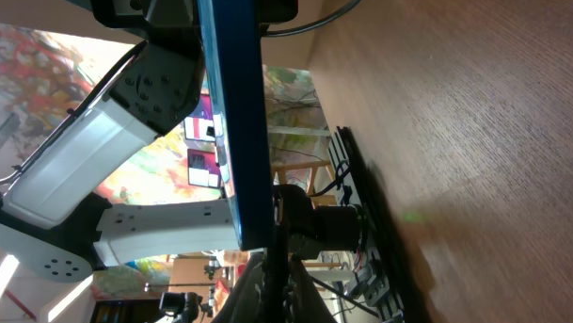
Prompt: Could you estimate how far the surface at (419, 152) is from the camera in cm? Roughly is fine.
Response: Approx. 36 centimeters.

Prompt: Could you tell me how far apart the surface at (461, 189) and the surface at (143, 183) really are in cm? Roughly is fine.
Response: Approx. 346 centimeters.

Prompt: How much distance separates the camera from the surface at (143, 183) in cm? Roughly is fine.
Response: Approx. 329 centimeters.

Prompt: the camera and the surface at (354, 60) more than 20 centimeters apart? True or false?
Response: True.

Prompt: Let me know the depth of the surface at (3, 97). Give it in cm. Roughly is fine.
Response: Approx. 258 centimeters.

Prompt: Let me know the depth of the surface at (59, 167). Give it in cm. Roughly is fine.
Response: Approx. 28 centimeters.

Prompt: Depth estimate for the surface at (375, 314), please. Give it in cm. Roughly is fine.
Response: Approx. 39 centimeters.

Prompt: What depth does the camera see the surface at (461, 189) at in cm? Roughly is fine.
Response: Approx. 29 centimeters.

